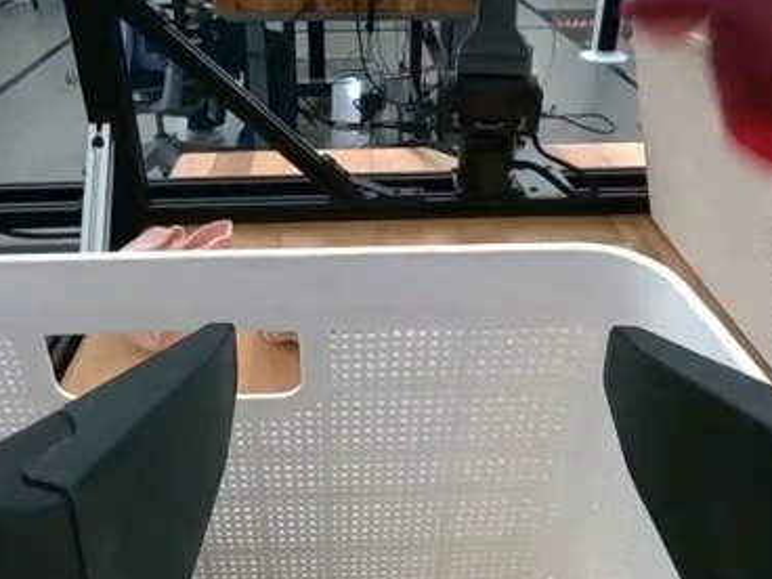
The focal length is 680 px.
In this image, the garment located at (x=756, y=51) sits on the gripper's right.
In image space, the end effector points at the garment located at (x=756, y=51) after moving up.
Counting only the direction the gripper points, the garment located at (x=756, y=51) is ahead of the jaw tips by 223 mm.
